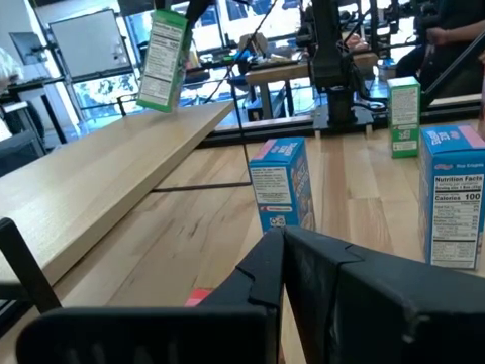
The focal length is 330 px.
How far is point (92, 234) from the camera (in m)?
0.204
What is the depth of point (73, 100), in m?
3.845
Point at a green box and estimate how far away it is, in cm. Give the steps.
Location: (403, 86)
Edge pixels: (404, 77), (404, 157)
Apparent span = 157 - 77 = 80 px
Actual span: about 13.0 cm
Distance = focal length * actual span / apparent span = 330 * 13.0 / 80 = 53.6 cm
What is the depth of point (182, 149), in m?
0.331
